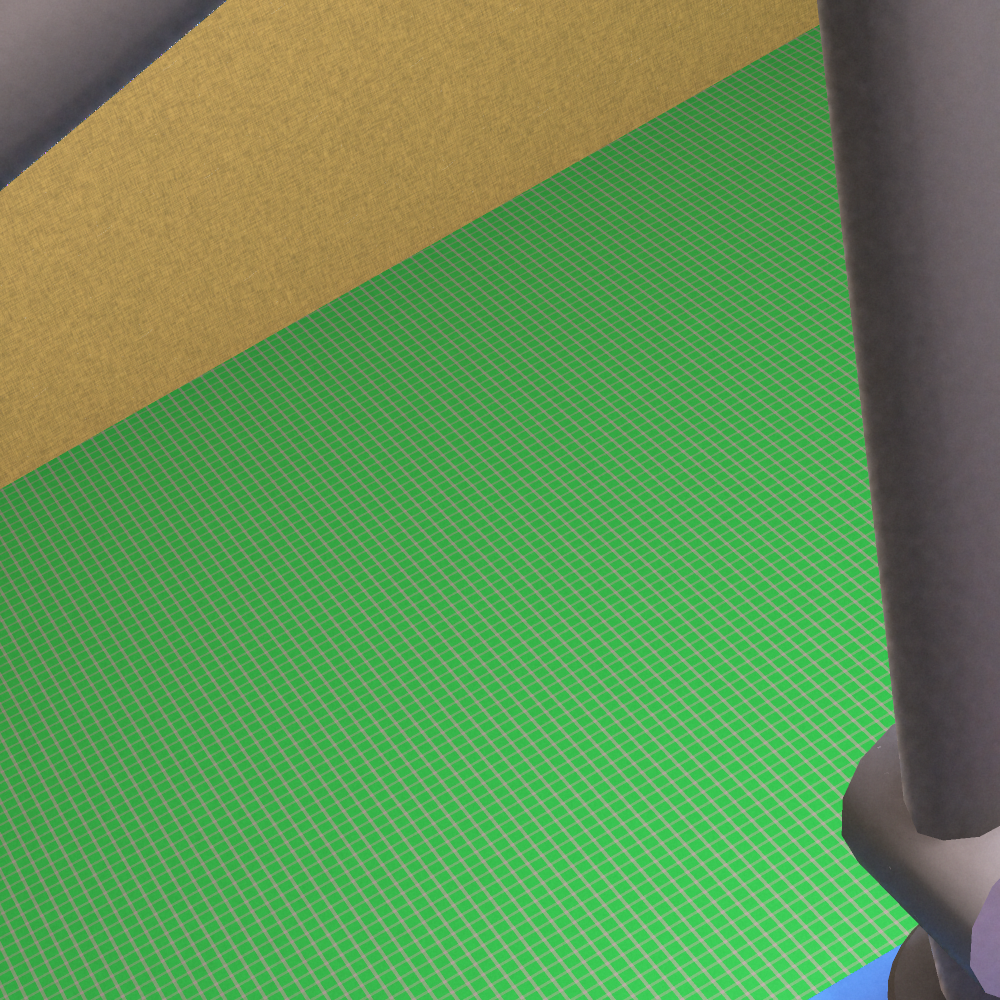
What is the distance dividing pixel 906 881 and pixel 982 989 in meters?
0.058

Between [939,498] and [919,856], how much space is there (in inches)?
8.02

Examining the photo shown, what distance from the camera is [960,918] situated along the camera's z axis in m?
1.134

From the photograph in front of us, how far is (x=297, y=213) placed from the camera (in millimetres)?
3586

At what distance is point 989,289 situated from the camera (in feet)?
3.226

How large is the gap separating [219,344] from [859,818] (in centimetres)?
249.9

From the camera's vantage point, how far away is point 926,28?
920 millimetres

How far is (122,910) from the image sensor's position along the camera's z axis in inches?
109.44

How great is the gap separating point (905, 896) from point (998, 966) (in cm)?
5.5

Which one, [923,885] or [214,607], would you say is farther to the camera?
[214,607]

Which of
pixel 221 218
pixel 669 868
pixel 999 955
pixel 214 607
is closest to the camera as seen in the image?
pixel 999 955

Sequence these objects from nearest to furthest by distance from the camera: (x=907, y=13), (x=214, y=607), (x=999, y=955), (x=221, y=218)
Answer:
1. (x=907, y=13)
2. (x=999, y=955)
3. (x=214, y=607)
4. (x=221, y=218)

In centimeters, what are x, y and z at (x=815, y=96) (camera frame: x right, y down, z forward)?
(46.4, -59.4, 377.3)

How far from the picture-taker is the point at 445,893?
267.0cm

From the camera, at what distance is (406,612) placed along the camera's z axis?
3.061 meters

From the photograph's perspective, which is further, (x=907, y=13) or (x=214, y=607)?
(x=214, y=607)

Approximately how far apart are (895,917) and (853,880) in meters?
0.068

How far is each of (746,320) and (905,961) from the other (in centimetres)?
214.7

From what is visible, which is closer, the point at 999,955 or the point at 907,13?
the point at 907,13

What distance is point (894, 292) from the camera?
3.244 feet

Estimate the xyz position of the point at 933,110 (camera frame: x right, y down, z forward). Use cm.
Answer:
(15.9, -14.2, 93.8)

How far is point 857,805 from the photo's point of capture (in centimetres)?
120.0

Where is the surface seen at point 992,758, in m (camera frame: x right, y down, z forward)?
(0.214, 0.112, 1.112)
